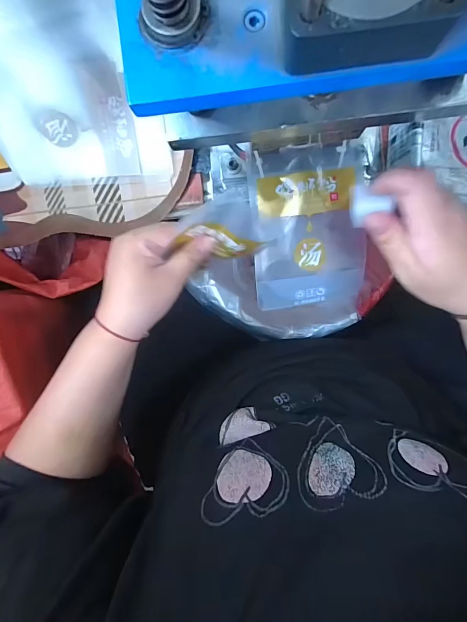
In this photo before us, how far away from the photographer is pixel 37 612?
0.21 meters

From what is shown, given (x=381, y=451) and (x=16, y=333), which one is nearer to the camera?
(x=381, y=451)

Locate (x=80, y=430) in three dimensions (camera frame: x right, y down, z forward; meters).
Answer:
(-0.147, 0.115, 0.330)

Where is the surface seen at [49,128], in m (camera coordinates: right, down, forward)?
(-0.201, -0.200, 0.378)

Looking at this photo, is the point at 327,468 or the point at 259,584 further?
the point at 327,468

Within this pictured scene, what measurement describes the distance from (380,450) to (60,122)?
45.4 cm

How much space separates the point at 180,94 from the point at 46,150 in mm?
289

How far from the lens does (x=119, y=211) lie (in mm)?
416

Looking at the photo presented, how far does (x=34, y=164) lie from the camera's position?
396mm

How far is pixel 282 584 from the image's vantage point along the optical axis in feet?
0.71

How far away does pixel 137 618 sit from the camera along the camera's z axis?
20.6 cm

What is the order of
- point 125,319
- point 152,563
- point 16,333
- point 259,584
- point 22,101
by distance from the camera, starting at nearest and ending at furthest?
point 259,584 < point 152,563 < point 125,319 < point 22,101 < point 16,333

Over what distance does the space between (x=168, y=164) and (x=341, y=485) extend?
1.207 feet

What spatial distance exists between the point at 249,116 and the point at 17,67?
0.27m

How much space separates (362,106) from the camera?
251 mm

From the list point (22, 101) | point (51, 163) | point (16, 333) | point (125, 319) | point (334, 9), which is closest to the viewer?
point (334, 9)

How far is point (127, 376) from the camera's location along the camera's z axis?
1.178 feet

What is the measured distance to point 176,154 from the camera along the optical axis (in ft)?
1.31

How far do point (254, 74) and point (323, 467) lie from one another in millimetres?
274

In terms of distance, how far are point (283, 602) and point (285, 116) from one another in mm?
323

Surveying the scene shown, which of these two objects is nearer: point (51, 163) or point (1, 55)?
point (1, 55)

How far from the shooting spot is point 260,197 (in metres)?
0.35

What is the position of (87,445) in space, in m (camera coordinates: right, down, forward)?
(-0.141, 0.130, 0.335)
